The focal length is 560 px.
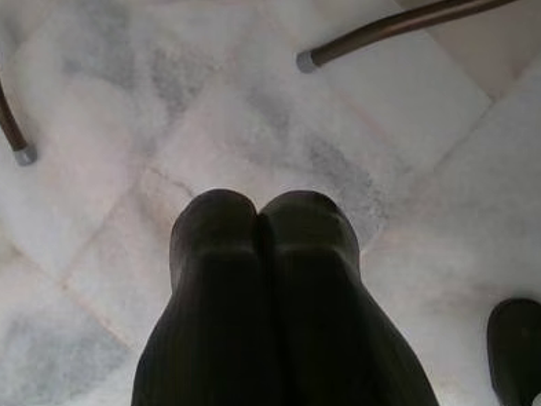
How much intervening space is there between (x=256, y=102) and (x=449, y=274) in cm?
29.7

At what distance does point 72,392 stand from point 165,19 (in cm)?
49.9

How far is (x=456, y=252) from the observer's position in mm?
640

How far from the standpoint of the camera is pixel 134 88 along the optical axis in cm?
72.8

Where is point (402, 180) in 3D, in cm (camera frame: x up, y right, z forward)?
(2.5, 14.8, 65.5)

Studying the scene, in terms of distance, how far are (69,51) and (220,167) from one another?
276 millimetres

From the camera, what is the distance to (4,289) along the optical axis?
0.739 m

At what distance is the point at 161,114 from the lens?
0.717 m

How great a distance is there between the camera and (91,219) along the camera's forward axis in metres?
0.722

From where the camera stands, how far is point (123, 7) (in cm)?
74.5

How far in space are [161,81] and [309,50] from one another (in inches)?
7.59

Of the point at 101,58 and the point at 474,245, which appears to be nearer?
the point at 474,245

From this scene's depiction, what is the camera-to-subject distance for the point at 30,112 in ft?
2.476

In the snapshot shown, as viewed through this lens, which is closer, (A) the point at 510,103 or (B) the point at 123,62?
(A) the point at 510,103

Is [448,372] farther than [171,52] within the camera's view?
No

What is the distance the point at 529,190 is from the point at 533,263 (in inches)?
3.05

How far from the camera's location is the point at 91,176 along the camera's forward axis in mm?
727

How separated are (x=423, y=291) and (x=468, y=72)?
249 mm

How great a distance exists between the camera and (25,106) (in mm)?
758

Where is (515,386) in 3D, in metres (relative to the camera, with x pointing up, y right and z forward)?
(-0.172, 0.229, 0.557)

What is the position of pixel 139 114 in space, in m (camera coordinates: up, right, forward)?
(0.114, -0.170, 0.723)
